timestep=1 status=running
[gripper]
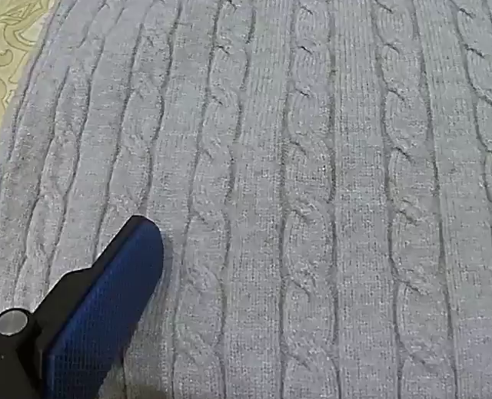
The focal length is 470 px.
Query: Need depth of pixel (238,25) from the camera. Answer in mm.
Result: Around 150 millimetres.
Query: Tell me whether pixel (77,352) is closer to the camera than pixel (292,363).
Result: yes
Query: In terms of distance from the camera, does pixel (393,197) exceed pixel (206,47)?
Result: no
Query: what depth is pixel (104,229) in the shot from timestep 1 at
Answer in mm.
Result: About 125 millimetres.
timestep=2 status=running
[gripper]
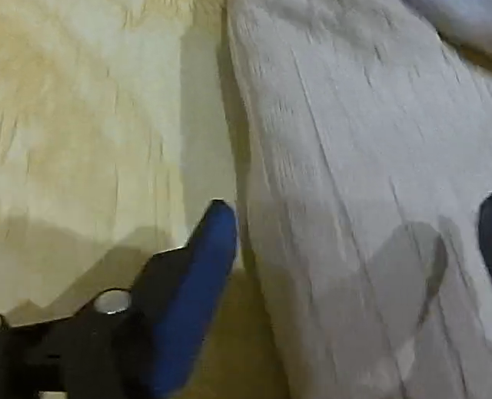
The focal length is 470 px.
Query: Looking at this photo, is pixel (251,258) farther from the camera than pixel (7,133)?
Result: yes
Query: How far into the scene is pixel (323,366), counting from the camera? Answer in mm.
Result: 124 millimetres from the camera.
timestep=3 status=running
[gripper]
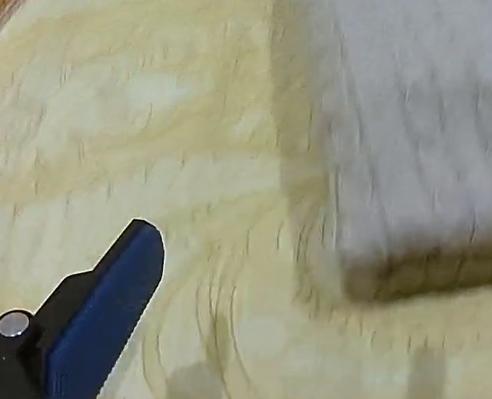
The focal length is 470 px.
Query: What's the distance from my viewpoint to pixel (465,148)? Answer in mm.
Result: It's about 144 millimetres away.
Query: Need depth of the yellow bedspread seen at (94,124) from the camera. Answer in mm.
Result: Roughly 221 millimetres.
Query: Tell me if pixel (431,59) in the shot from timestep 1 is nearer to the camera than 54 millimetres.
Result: no
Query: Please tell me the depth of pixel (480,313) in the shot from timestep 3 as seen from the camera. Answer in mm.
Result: Approximately 153 millimetres.
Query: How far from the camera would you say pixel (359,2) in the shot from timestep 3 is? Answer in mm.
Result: Looks like 188 millimetres.
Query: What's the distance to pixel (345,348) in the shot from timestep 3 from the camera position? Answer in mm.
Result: About 153 millimetres.
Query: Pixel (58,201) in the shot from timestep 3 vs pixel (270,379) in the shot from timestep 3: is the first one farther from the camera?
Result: yes
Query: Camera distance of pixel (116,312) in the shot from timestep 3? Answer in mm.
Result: Roughly 97 millimetres.
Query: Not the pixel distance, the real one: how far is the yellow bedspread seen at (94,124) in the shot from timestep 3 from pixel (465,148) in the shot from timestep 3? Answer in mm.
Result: Roughly 165 millimetres.
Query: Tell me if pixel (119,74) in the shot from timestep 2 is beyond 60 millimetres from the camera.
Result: yes
